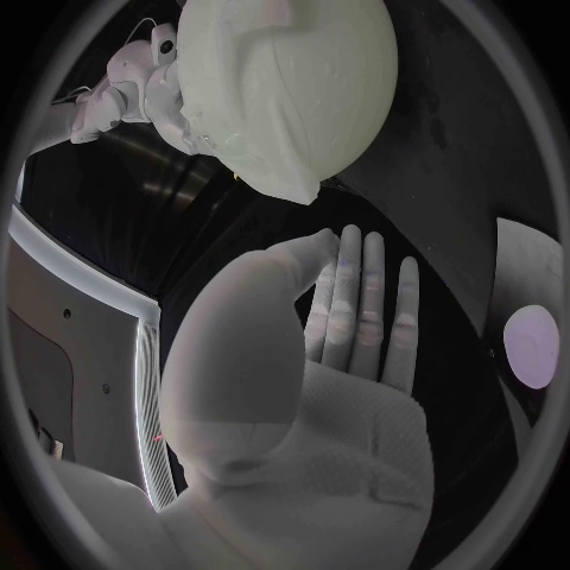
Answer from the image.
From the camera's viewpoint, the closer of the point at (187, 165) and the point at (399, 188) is the point at (399, 188).
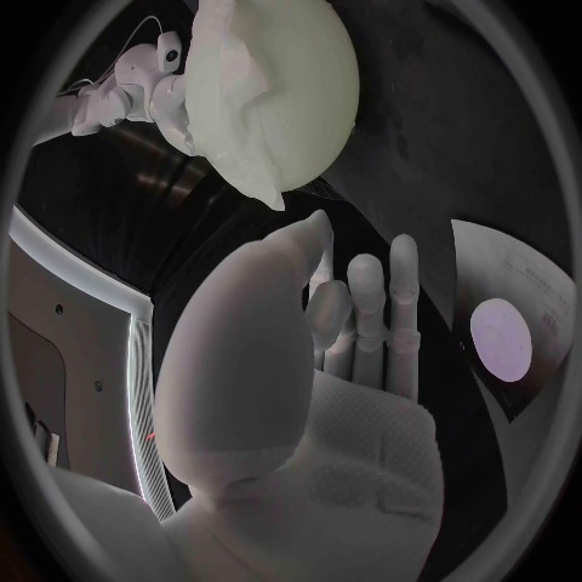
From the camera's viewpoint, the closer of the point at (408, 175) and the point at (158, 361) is the point at (408, 175).
